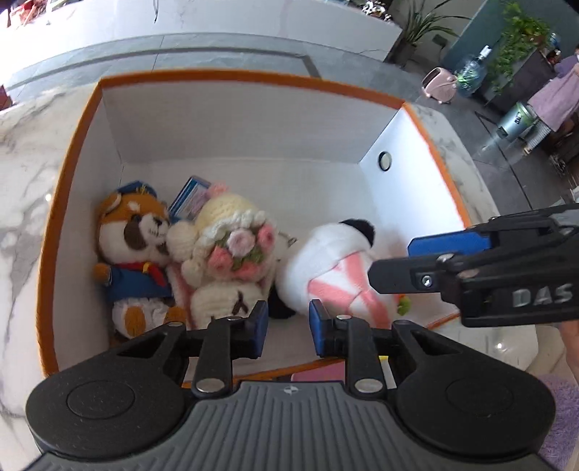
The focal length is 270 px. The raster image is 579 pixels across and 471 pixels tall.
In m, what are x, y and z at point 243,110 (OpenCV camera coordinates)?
(-0.043, -0.117, 0.219)

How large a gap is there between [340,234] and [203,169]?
0.540 ft

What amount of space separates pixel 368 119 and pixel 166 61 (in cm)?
114.2

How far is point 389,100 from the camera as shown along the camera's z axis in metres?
0.23

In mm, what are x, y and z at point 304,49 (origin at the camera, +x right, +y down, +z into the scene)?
(76, -1089, 1253)

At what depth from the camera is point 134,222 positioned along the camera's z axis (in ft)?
0.55

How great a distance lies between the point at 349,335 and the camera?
89mm

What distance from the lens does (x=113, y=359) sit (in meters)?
0.06

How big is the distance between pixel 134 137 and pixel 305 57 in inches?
53.16

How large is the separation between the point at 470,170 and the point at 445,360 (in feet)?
1.76

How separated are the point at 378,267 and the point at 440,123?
52.1 centimetres

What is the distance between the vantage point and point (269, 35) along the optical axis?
1211mm

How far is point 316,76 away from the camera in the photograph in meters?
1.14

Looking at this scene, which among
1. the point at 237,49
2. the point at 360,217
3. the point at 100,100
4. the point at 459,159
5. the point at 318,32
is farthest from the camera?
the point at 318,32

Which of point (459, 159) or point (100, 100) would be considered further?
point (459, 159)

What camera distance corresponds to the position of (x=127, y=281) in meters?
0.16

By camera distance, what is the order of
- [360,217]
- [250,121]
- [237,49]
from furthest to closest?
1. [237,49]
2. [360,217]
3. [250,121]

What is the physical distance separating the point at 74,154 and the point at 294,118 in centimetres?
19.4

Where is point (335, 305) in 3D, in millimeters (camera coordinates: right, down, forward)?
(27, 39, 163)

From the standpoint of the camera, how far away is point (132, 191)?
0.19m

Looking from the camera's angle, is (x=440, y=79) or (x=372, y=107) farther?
(x=440, y=79)

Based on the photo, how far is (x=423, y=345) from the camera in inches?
3.27

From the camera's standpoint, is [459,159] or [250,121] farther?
[459,159]
